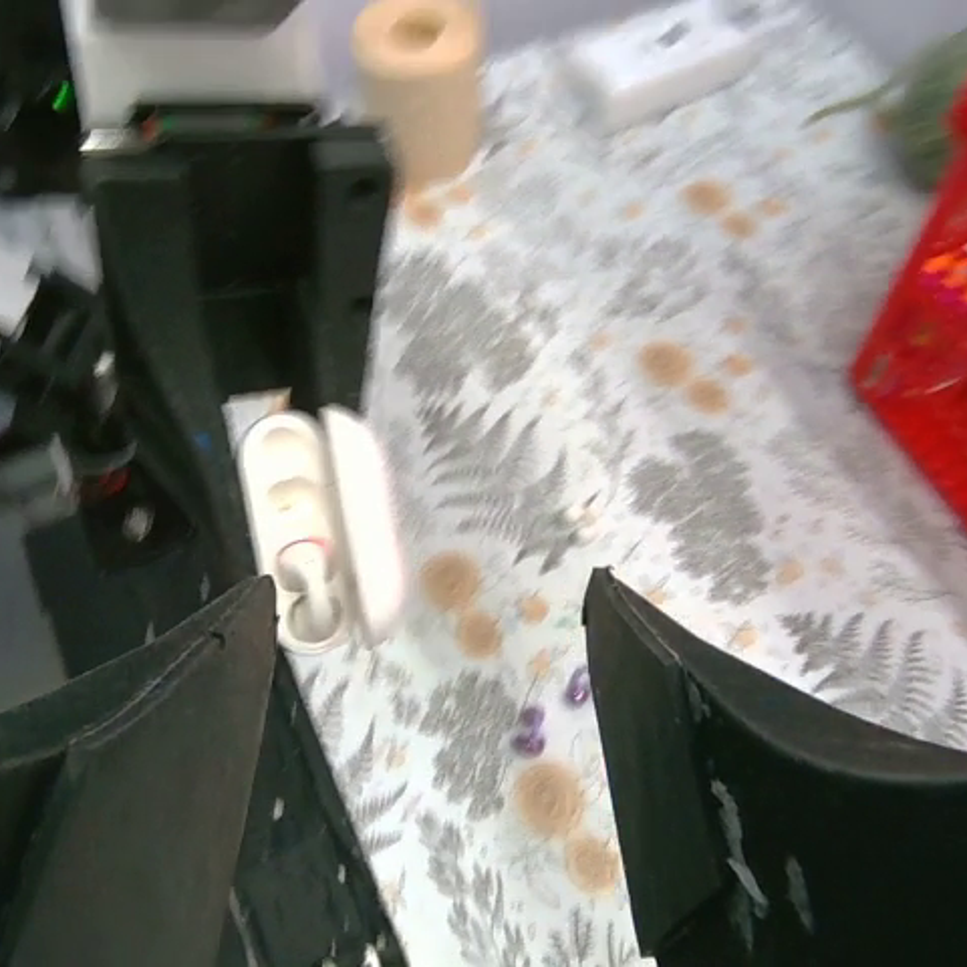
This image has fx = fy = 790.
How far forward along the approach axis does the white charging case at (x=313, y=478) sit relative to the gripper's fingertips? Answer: 6.1 centimeters
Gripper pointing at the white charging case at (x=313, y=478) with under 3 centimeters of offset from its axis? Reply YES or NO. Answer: NO
